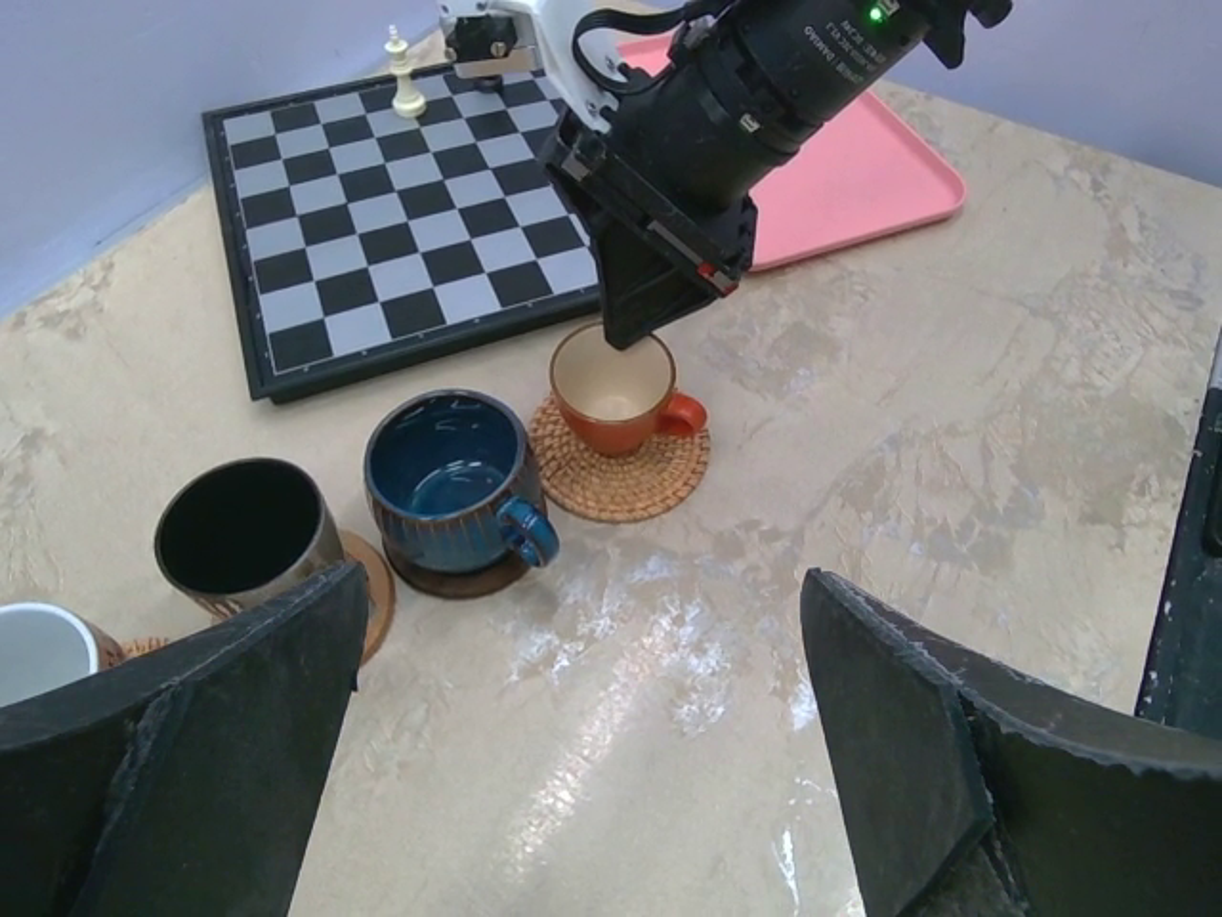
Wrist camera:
Question: How wide is the dark blue cup at <451, 467>, so I know how far to open the claw?
Options: 7.8 cm | 5.3 cm
Answer: 7.8 cm

Question: I'm trying to figure out if the white cup at <52, 648> or the dark brown coaster at <478, 583> is closer to the camera. Which?
Options: the white cup | the dark brown coaster
Answer: the white cup

Question: Distance between the dark blue cup at <451, 467> and the dark brown coaster at <478, 583> please
Options: 2.3 cm | 6.7 cm | 11.5 cm | 3.9 cm
Answer: 6.7 cm

Question: Tell me the distance between the camera and the woven coaster at <642, 486>.
Options: 83.3 cm | 42.1 cm | 21.3 cm
Answer: 42.1 cm

